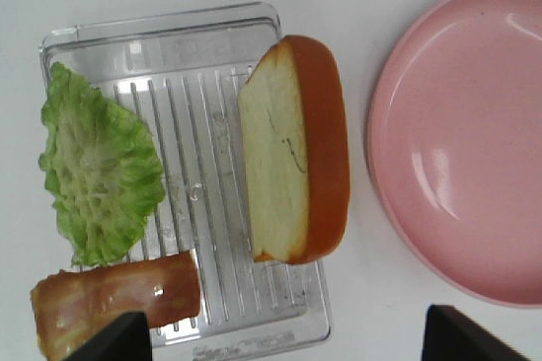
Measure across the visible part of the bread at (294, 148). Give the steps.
Actual size ≈ 9.6 cm
Edge pixels: (285, 37), (305, 263)
Size in the image = √((305 - 285)² + (263 - 37)²) = 227 px
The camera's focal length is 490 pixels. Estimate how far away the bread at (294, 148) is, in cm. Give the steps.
Distance from the camera = focal length · actual size / size in the image = 490 · 9.6 / 227 = 20.7 cm
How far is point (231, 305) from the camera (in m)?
0.319
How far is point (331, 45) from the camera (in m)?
0.334
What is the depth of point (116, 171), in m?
0.306
